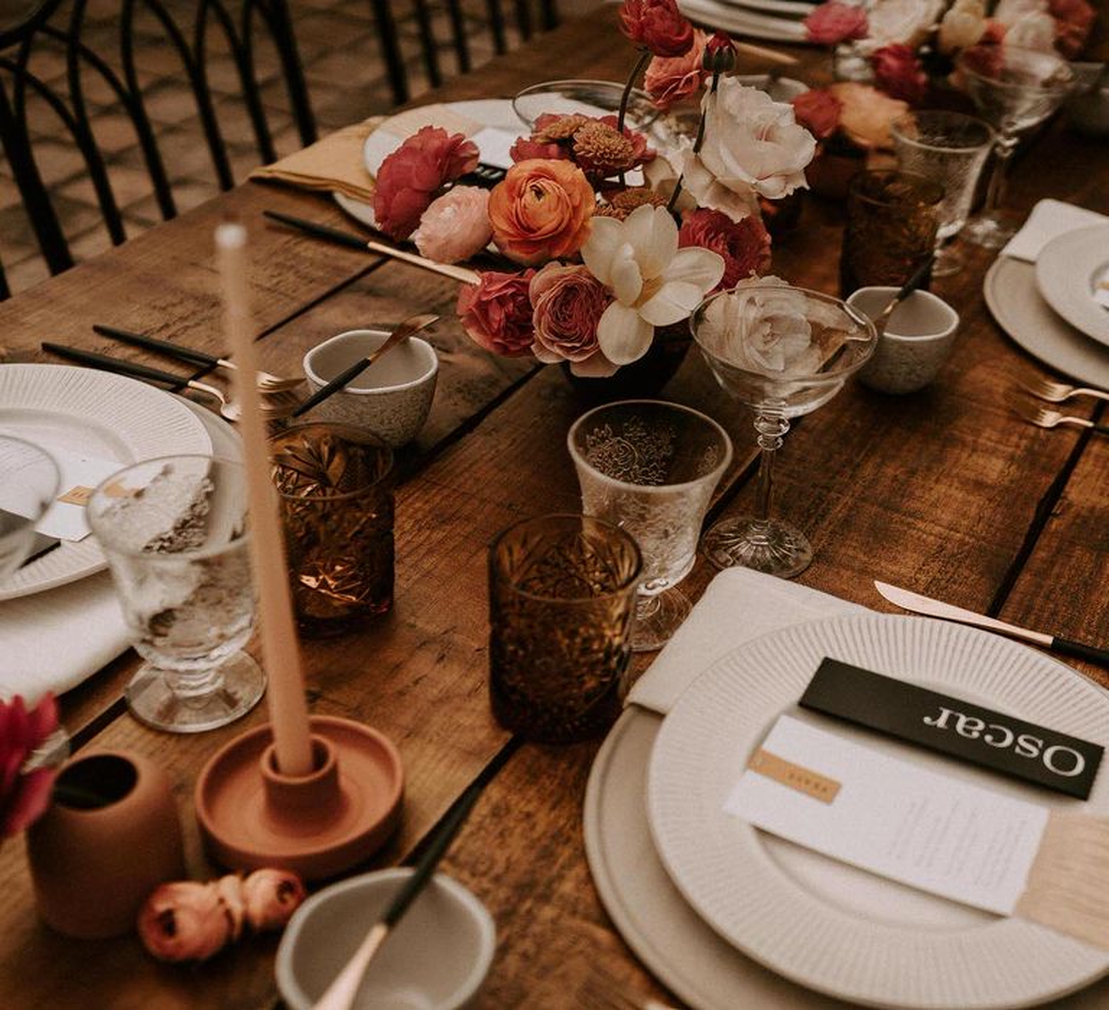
How wide is the terracotta candle holder, so I know how far to open the claw?
Answer: 11.2 centimetres.
Measure the width of the brown glass tumbler seen at (559, 625) from the image.
Answer: 8.0 centimetres.
What is the longest measurement of the black place card seen at (956, 726)?
Answer: 16.9 centimetres.
